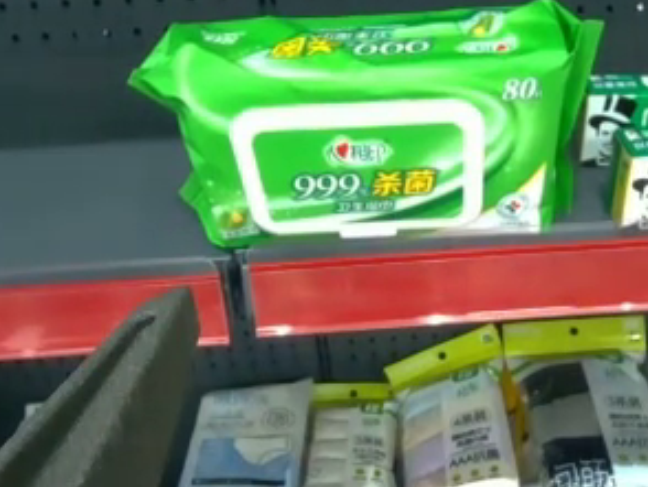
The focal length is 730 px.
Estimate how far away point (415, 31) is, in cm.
34.4
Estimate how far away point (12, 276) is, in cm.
38.1
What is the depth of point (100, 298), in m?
0.381
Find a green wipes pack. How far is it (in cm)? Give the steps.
Location: (364, 128)
Opposite edges: (183, 138), (581, 112)
Apparent size = sqrt((581 - 183)**2 + (138 - 112)**2) = 399 px
True size ~ 18.4 cm
Depth = focal length * true size / apparent size = 730 * 18.4 / 399 = 33.7 cm
